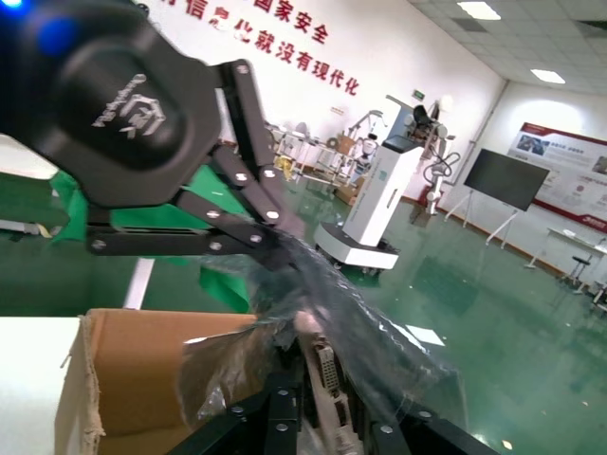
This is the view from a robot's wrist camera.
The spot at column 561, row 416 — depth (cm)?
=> I'd estimate 225.8 cm.
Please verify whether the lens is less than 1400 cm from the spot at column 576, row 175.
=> yes
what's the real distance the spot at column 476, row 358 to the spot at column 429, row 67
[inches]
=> roughly 256.2 in
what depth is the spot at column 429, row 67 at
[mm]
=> Estimated at 7403 mm.
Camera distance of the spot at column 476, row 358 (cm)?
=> The camera is 255.5 cm from the spot at column 476, row 358.
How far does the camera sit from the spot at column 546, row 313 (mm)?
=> About 4287 mm.
